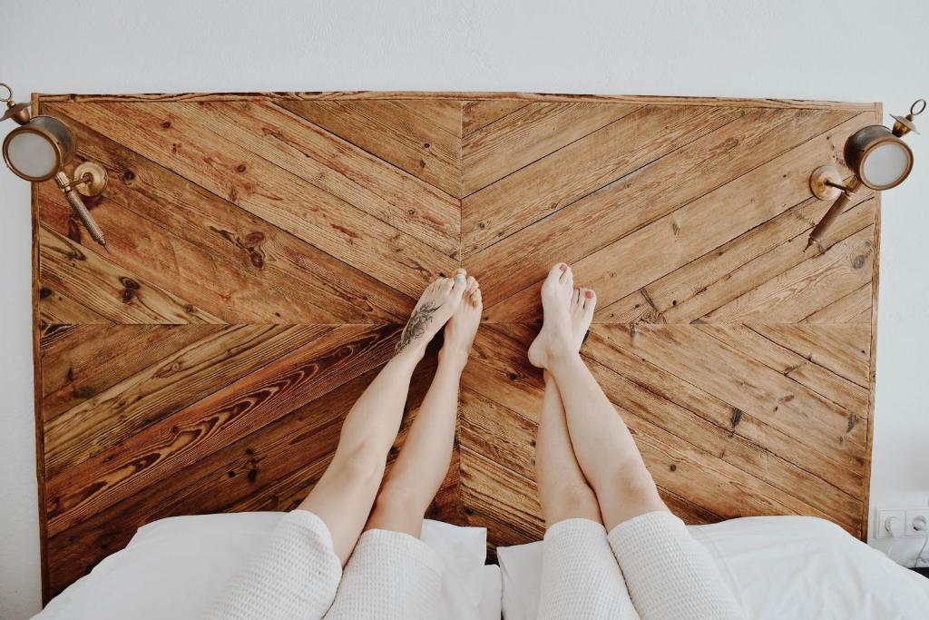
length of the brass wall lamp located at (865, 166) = 36 centimeters
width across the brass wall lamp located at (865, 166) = 13 centimeters
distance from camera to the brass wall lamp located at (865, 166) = 115 centimeters
